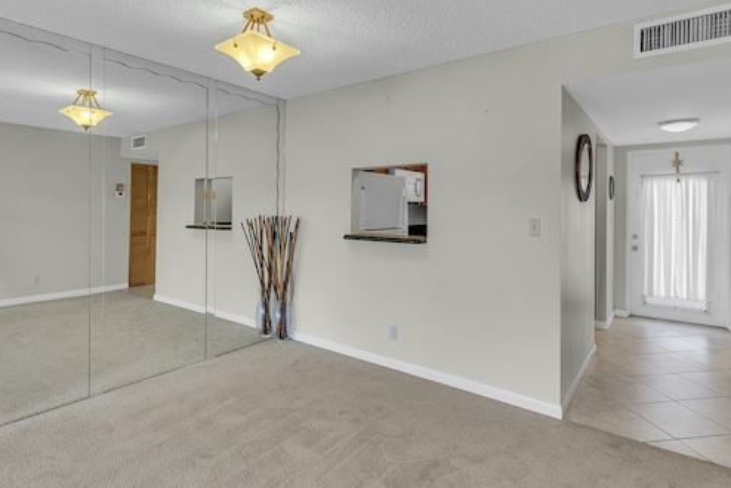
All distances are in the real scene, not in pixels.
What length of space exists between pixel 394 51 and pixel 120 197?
7.28 ft

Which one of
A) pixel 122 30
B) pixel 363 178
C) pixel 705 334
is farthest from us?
pixel 705 334

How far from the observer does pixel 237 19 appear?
2.33 m

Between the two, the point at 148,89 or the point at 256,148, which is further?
the point at 256,148

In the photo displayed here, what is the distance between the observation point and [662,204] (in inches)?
190

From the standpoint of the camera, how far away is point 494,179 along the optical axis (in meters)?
2.81

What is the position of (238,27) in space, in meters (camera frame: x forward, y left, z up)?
(2.43, 0.76, 1.30)

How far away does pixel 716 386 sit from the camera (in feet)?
10.2

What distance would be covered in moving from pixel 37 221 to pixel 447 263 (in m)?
2.71

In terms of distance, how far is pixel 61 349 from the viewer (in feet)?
9.28

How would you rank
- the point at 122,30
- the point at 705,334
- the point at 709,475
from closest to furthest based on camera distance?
the point at 709,475, the point at 122,30, the point at 705,334

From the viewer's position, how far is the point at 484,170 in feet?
9.36

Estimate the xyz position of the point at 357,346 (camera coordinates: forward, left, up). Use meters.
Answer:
(3.65, 0.07, -0.87)

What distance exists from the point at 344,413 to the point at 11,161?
8.27 feet

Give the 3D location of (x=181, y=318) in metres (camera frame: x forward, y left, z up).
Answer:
(3.53, 1.52, -0.60)

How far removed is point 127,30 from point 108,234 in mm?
1383

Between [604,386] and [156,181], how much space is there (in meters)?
3.73

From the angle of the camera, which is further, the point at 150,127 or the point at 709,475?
the point at 150,127

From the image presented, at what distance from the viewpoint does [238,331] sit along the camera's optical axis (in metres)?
3.94

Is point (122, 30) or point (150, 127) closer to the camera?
point (122, 30)

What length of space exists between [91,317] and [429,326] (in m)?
2.37

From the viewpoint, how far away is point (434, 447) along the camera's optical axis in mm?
2322

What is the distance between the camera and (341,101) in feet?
11.8
